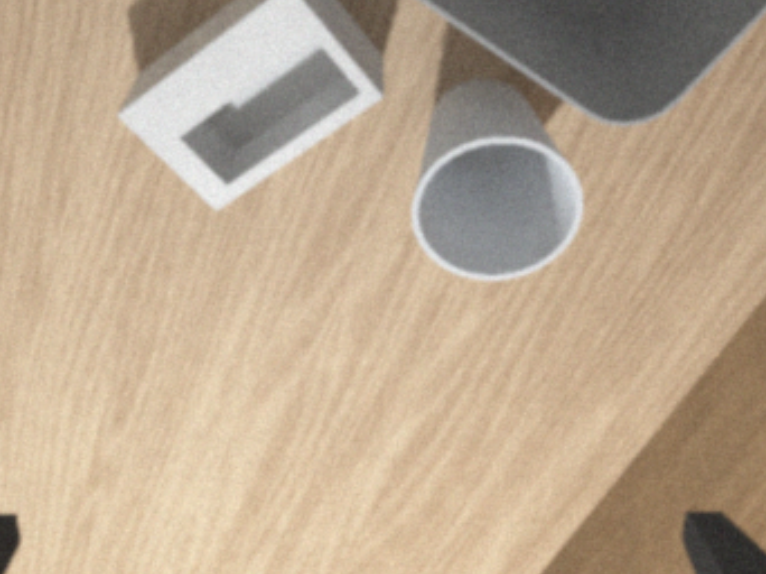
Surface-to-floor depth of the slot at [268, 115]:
3.8 centimetres
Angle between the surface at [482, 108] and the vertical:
8°
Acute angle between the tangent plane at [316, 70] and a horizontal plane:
0°
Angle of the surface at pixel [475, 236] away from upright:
8°
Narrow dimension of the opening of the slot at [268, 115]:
3.7 centimetres
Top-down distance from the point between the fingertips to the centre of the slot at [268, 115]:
10.9 centimetres
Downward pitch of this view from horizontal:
51°
